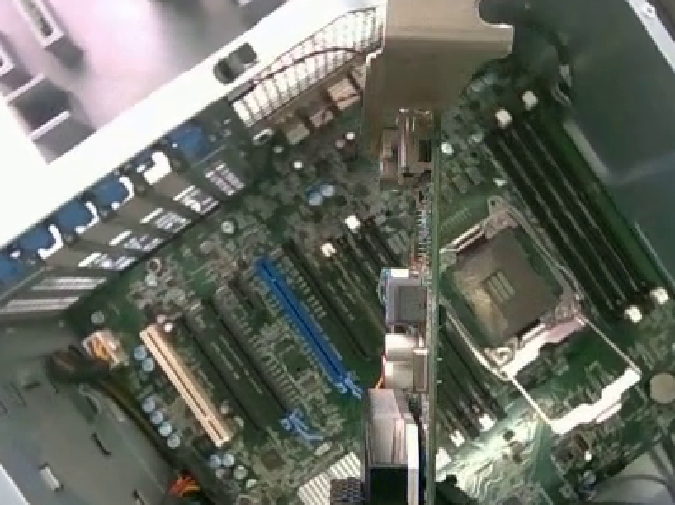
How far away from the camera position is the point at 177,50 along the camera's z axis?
43.7 centimetres

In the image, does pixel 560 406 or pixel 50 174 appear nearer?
pixel 50 174

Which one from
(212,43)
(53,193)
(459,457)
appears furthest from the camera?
(212,43)

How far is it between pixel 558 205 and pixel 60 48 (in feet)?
1.078

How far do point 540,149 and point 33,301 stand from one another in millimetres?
309

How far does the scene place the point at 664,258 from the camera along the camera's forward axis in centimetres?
39.6

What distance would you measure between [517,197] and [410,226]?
7.1 centimetres

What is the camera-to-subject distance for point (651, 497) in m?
0.408

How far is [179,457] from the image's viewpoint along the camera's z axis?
0.399 meters

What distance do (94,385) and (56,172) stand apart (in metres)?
0.172

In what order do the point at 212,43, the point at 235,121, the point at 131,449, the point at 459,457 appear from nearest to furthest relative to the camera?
the point at 235,121, the point at 131,449, the point at 459,457, the point at 212,43

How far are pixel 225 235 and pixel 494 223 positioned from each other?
17.0cm

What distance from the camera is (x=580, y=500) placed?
1.311 feet

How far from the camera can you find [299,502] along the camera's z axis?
0.403 metres

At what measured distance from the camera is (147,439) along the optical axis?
0.403 m

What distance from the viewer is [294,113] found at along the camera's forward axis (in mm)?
402

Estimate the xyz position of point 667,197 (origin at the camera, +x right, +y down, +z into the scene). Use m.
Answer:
(0.181, -0.030, 0.350)

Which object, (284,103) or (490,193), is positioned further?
(490,193)

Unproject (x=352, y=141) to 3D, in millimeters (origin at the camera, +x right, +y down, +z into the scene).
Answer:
(10, -69, 414)

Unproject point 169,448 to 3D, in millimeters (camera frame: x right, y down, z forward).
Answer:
(-105, 123, 404)

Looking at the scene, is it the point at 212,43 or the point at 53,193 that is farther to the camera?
the point at 212,43

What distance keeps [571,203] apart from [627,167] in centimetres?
4.6

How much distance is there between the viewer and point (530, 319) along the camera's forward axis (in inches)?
15.99
